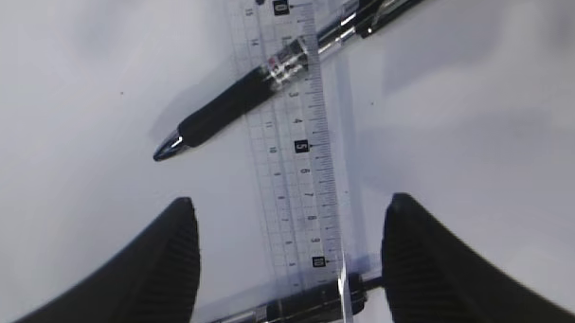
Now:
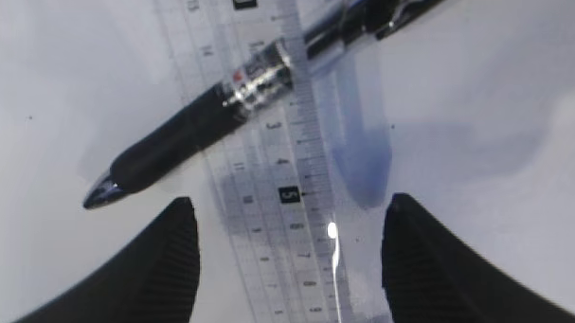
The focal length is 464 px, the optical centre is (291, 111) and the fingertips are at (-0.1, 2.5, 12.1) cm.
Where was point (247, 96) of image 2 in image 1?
[278, 73]
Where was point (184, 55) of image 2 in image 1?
[240, 45]
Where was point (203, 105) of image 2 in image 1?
[248, 81]
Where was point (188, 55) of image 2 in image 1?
[243, 45]
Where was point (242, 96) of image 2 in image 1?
[274, 73]
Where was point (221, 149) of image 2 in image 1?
[257, 112]
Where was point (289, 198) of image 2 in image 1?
[301, 149]
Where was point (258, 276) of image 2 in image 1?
[275, 211]
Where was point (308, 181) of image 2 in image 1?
[314, 136]
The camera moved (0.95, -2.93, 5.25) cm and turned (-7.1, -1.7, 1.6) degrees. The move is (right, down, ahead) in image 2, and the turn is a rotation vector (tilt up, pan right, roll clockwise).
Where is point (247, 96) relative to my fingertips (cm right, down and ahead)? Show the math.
Match in image 1: (278, 73)
Lens distortion: small
Without the rotation = (278, 73) rotated by (7.1, 1.7, -1.6) degrees = (290, 14)
Parallax in y = 14 − 96 = -82 px
Pixels from centre = 14 − 111 = -97 px
Depth = (focal length × move down − pixels from centre × move ahead) ÷ parallax = (464 × (-2.93) − (-97) × 5.25) ÷ (-82) = (-1359.52 − (-509.25)) ÷ (-82) = -850.27 ÷ (-82) = 10.4 cm
Right of the camera = (x − centre x) × depth ÷ focal length = (247 − 291) × 10.4 ÷ 464 = -1.0 cm
Down from the camera = (y − centre y) × depth ÷ focal length = (96 − 111) × 10.4 ÷ 464 = -0.3 cm
From the fingertips = (right, down, depth) − fingertips = (-1.0, -0.3, 10.4) − (-0.1, 2.5, 12.1) = (-0.9, -2.8, -1.7) cm
If I closed now, would that point be between the fingertips? no
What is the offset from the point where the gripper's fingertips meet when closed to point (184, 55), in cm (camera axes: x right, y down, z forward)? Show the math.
Match in image 1: (240, 45)
Lens distortion: small
Without the rotation = (240, 45) rotated by (7.1, 1.7, -1.6) degrees = (250, -13)
Parallax in y = -13 − 55 = -68 px
Pixels from centre = -13 − 111 = -124 px
Depth = (focal length × move down − pixels from centre × move ahead) ÷ parallax = (464 × (-2.93) − (-124) × 5.25) ÷ (-68) = (-1359.52 − (-651)) ÷ (-68) = -708.52 ÷ (-68) = 10.4 cm
Right of the camera = (x − centre x) × depth ÷ focal length = (184 − 291) × 10.4 ÷ 464 = -2.4 cm
Down from the camera = (y − centre y) × depth ÷ focal length = (55 − 111) × 10.4 ÷ 464 = -1.3 cm
From the fingertips = (right, down, depth) − fingertips = (-2.4, -1.3, 10.4) − (-0.1, 2.5, 12.1) = (-2.3, -3.8, -1.7) cm
If I closed now, would that point be between the fingertips? no
